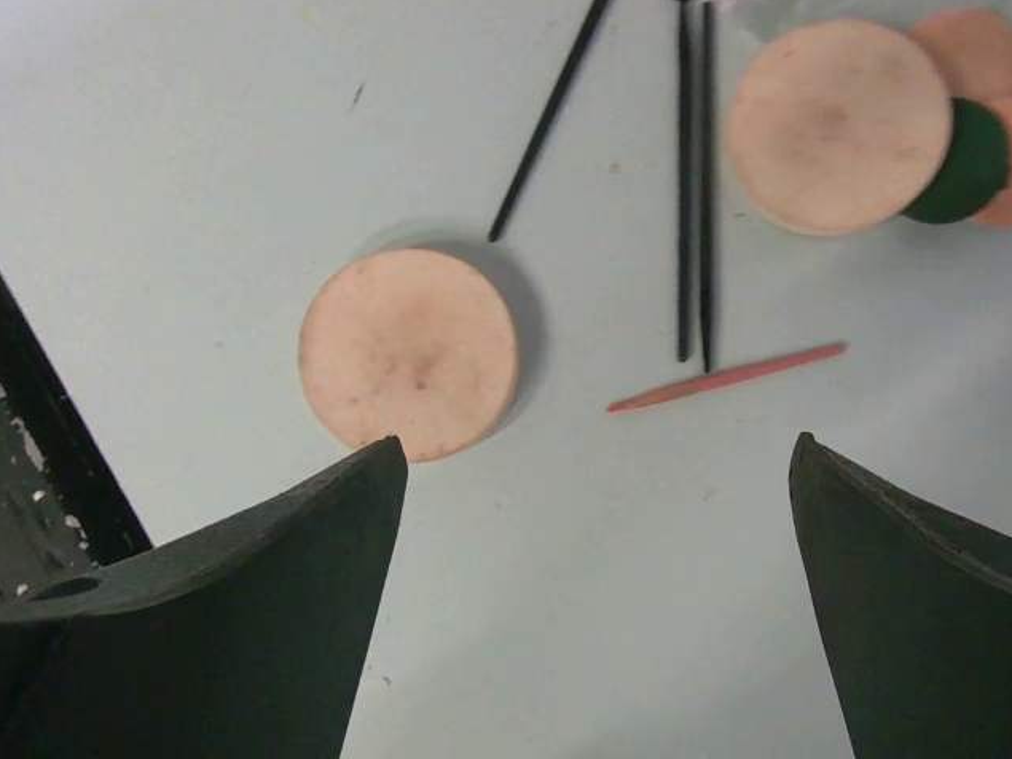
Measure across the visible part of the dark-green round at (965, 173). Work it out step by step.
Actual size ≈ 4.9 cm
Edges: (943, 224), (993, 112)
Size in pixels = sqrt((993 - 943)^2 + (224 - 112)^2) = 123 px
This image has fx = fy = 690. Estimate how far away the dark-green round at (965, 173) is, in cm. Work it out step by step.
Distance from the camera = focal length * actual size / size in pixels = 690 * 4.9 / 123 = 27.5 cm
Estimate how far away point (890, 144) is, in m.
0.276
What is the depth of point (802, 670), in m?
0.287
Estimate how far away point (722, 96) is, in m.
0.299
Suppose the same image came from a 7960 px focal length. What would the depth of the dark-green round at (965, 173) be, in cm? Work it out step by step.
Distance from the camera = focal length * actual size / size in pixels = 7960 * 4.9 / 123 = 317.1 cm
